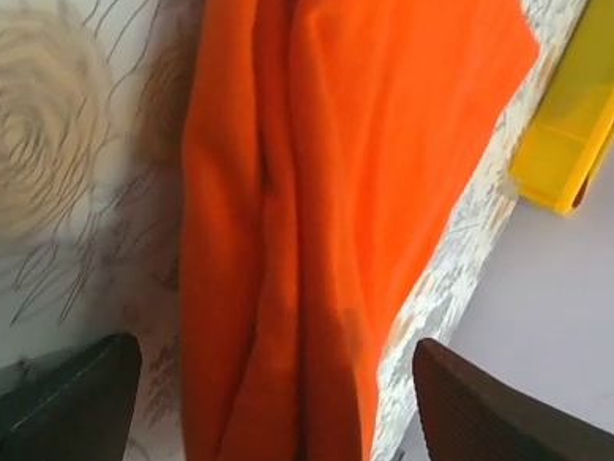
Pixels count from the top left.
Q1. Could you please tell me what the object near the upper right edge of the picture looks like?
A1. It looks like a bright yellow, smooth object, possibly plastic, that is only partly in view.

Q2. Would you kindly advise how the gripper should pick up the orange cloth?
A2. Please pinch a raised fold of the cloth gently between the two fingers and lift slowly, so that it doesn't catch on the surface beneath.

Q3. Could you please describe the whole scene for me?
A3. A bright orange cloth with soft folds runs down the middle of the picture, lying on a pale surface with a dark swirling line pattern. Part of a yellow object is visible at the upper right, beside a plain greyish area. Two dark gripper fingers reach in from the bottom, one on each side of the cloth.

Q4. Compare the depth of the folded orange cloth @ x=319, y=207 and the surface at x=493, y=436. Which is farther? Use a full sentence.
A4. In terms of distance to the camera, between the folded orange cloth @ x=319, y=207 and the surface at x=493, y=436 the larger belongs to the folded orange cloth @ x=319, y=207.

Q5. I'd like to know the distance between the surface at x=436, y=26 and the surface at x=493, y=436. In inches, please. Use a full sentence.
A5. The direct distance between the surface at x=436, y=26 and the surface at x=493, y=436 works out to 4.7 inches.

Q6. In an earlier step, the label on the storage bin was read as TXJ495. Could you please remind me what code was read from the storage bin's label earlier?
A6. The code read from the storage bin's label was TXJ495.

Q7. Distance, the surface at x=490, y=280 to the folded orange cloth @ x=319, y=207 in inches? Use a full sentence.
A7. From the surface at x=490, y=280 to the folded orange cloth @ x=319, y=207 it is 28.2 inches.

